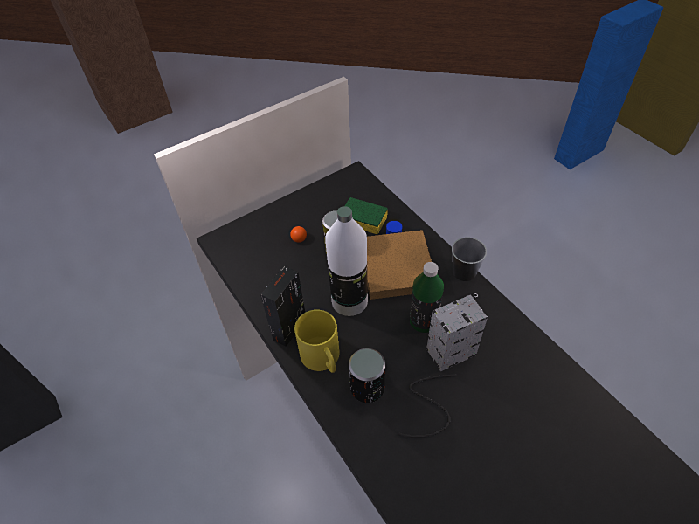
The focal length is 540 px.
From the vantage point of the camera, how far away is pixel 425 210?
2.803m

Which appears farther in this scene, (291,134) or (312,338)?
(291,134)

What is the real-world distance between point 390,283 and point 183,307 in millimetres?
1448

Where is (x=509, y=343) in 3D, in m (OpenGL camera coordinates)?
(0.366, -0.186, -1.226)

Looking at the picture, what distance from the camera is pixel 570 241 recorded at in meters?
2.634

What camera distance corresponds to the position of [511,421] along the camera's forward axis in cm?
111.1

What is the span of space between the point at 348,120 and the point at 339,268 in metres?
0.621

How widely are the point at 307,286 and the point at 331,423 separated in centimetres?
36.4

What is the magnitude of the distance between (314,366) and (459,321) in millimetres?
332

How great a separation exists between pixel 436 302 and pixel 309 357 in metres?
0.298

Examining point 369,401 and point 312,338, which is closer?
point 369,401

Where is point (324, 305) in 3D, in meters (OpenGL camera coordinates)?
(-0.061, -0.105, -1.311)

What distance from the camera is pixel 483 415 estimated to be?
1.122 metres

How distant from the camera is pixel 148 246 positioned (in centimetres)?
270.8

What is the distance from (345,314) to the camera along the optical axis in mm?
1287

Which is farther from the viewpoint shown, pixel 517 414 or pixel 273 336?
pixel 273 336

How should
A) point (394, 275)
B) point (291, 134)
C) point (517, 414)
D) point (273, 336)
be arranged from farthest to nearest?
point (291, 134) > point (394, 275) > point (273, 336) > point (517, 414)

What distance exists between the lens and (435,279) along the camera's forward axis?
1.130 metres

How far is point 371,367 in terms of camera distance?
1079 mm

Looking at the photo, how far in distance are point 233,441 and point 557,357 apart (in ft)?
4.387

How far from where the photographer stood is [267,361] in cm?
222.4

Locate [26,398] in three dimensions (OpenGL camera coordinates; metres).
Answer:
(-1.180, -0.500, -1.964)

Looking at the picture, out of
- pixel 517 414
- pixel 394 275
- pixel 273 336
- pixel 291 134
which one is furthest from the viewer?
pixel 291 134
